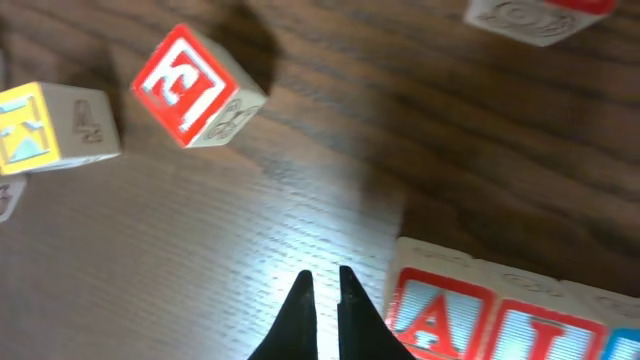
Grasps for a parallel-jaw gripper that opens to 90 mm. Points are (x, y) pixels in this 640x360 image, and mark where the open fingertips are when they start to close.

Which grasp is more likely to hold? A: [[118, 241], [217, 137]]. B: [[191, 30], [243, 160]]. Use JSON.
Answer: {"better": "B", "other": "finger_hits_object"}

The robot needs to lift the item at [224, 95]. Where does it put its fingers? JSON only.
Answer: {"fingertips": [[175, 165], [274, 24]]}

